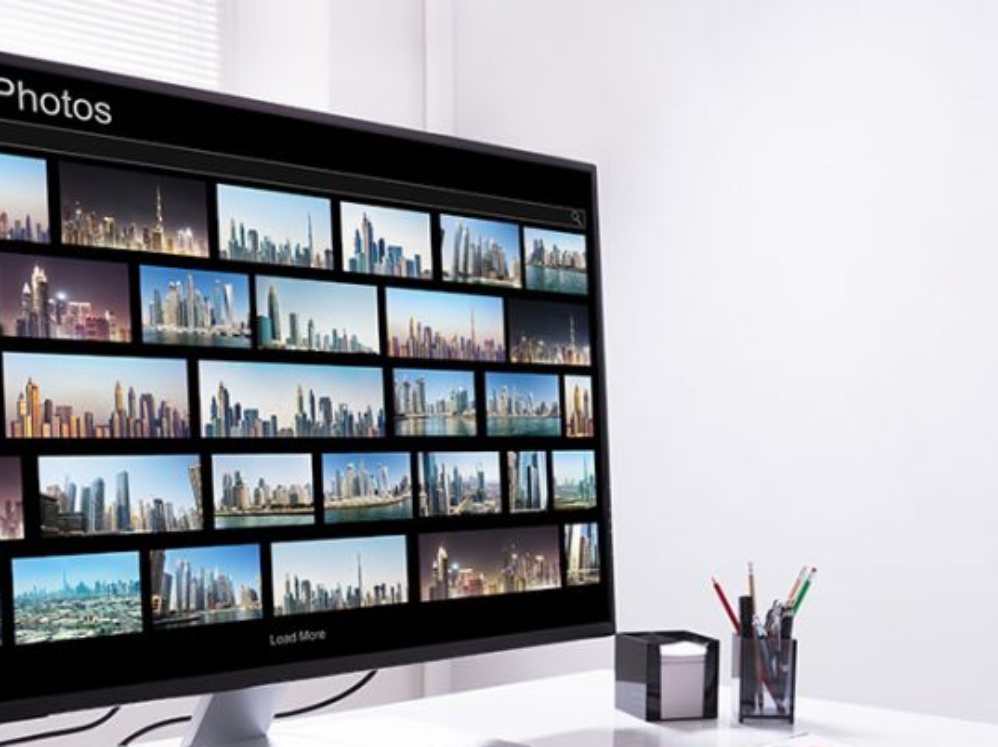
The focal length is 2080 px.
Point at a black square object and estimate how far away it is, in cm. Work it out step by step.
Position in the image: (649, 673)
Edge pixels: (616, 675), (718, 668)
Size in pixels = √((718 − 616)² + (675 − 668)²) = 102 px
True size ≈ 11.2 cm
Distance from the camera = focal length × true size / size in pixels = 2080 × 11.2 / 102 = 228.4 cm
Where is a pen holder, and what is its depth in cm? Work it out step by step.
Position in the image: (764, 679)
Edge pixels: (761, 638), (768, 720)
Size in pixels = √((768 − 761)² + (720 − 638)²) = 82 px
True size ≈ 8.9 cm
Distance from the camera = focal length × true size / size in pixels = 2080 × 8.9 / 82 = 225.8 cm
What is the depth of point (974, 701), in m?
3.005
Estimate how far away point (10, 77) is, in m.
1.847
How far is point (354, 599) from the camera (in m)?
2.025
